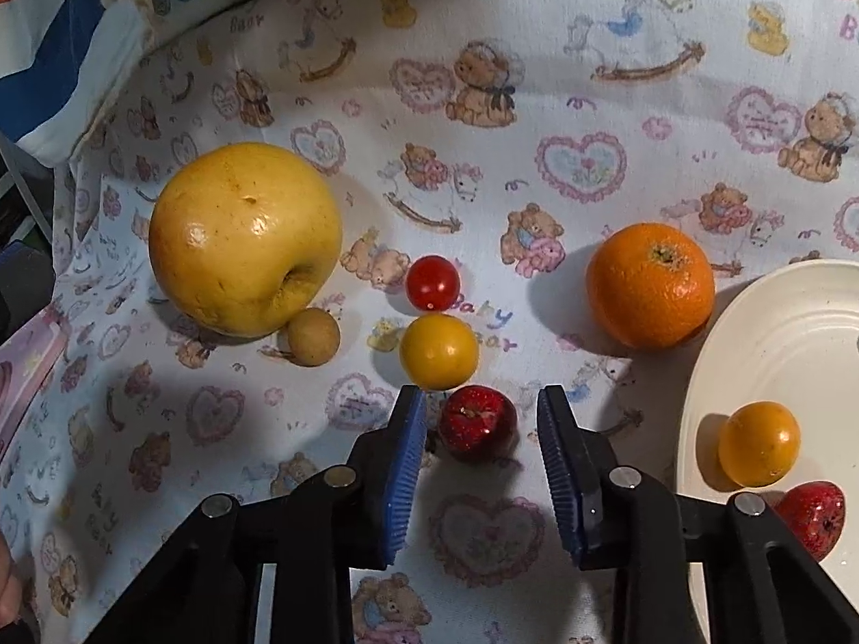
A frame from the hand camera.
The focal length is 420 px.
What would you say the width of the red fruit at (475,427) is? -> About 0.9 inches across.
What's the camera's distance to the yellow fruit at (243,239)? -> Depth: 5.3 inches.
